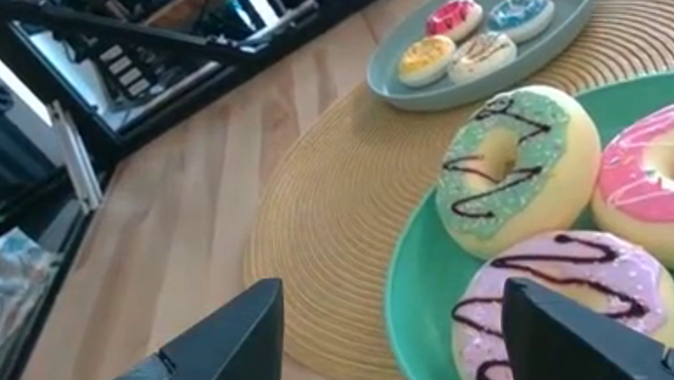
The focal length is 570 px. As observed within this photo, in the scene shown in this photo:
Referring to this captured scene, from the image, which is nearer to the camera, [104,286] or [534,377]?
[534,377]

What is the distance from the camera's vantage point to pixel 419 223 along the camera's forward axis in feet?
0.932

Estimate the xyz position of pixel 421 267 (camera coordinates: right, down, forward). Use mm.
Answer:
(41, 37, 273)

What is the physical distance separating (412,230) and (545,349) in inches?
7.62

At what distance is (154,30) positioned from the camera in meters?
0.698

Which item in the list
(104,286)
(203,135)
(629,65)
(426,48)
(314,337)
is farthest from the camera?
(203,135)

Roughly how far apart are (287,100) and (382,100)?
15.5 centimetres

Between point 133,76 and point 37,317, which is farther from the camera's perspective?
point 133,76

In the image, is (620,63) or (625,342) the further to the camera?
(620,63)

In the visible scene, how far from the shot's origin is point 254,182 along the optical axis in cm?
49.4

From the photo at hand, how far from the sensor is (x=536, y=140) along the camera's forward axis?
0.241 metres

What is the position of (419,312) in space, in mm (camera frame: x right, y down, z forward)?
(38, 56, 256)

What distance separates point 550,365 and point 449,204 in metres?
0.186

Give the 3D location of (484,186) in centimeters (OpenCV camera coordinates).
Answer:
(6.7, -0.1, 25.9)

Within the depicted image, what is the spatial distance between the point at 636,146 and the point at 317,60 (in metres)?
0.453

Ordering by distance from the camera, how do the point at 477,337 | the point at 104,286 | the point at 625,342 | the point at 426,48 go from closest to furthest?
1. the point at 625,342
2. the point at 477,337
3. the point at 426,48
4. the point at 104,286

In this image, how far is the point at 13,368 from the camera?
18.49 inches

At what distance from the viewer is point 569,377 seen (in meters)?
0.080

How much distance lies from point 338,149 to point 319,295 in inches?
6.04

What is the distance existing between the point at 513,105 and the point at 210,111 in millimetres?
515

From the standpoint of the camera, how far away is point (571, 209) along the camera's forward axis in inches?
8.95

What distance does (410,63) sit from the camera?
1.442ft

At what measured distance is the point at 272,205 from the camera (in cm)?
44.2
